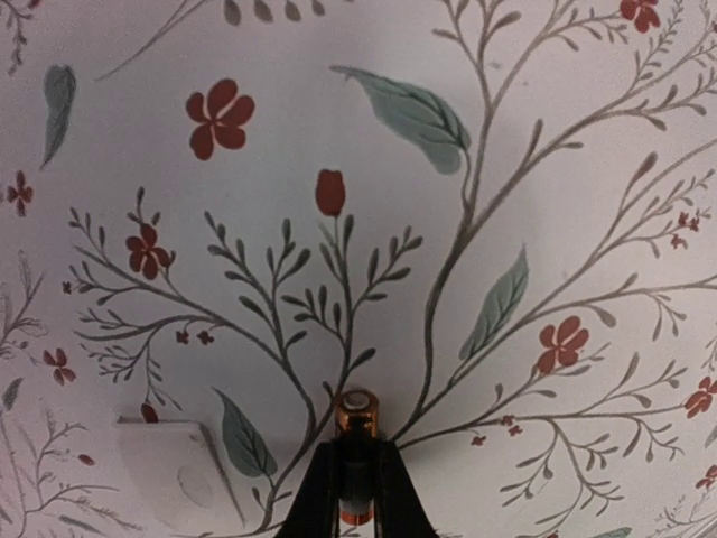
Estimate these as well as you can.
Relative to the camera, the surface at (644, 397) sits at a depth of 88 millimeters.
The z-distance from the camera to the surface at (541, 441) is 92 millimeters.
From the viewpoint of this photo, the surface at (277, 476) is 99 millimeters away.
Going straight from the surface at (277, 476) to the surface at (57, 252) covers 90 millimeters.
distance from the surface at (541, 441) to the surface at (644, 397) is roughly 36 millimeters
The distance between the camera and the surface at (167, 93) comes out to 72 millimeters.
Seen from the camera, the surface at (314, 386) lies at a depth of 89 millimeters.
